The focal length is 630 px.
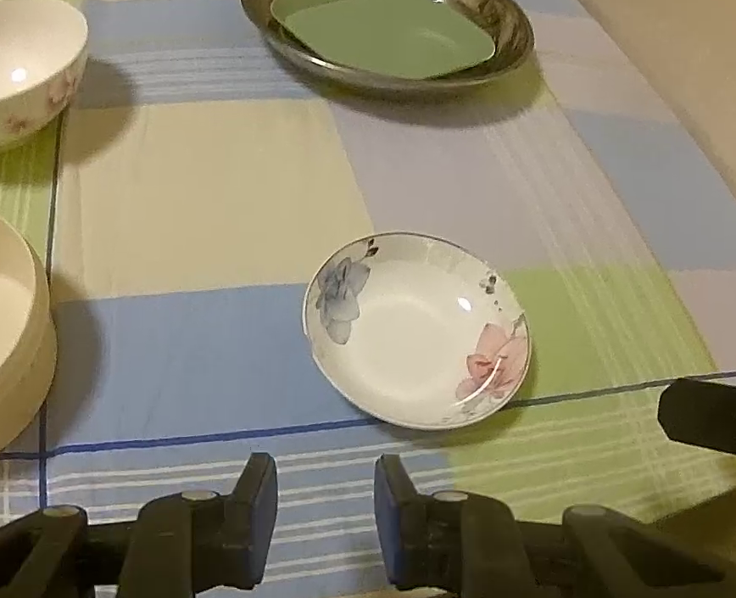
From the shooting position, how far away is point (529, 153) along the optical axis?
400mm

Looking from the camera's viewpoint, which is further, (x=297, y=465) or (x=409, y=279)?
(x=409, y=279)

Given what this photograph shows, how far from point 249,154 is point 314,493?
0.654 feet

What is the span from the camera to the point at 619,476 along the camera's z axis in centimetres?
27.6

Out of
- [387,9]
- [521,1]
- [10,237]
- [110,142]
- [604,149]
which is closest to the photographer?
[10,237]

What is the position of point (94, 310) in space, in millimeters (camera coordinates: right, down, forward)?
(-129, 5, 281)

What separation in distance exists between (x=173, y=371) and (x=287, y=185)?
0.128 metres

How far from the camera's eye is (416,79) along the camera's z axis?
0.380 meters

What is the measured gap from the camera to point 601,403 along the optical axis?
0.298m

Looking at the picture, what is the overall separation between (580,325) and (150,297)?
220 millimetres

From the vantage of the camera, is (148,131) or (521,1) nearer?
(148,131)

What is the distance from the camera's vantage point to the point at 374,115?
394 millimetres

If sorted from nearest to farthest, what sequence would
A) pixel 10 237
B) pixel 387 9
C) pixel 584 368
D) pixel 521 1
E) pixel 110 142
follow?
pixel 10 237 → pixel 584 368 → pixel 110 142 → pixel 387 9 → pixel 521 1

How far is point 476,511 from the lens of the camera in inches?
3.82

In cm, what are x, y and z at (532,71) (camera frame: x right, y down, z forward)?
(12.9, -17.7, 46.1)

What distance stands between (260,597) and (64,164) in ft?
0.848

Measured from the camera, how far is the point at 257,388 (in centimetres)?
27.3

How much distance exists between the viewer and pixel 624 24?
52.1cm

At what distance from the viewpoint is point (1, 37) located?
336 mm

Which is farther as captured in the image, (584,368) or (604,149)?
(604,149)

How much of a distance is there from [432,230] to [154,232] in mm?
148

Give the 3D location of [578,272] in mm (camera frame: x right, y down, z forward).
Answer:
(120, -15, 346)

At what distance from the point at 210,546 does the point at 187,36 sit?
0.412m
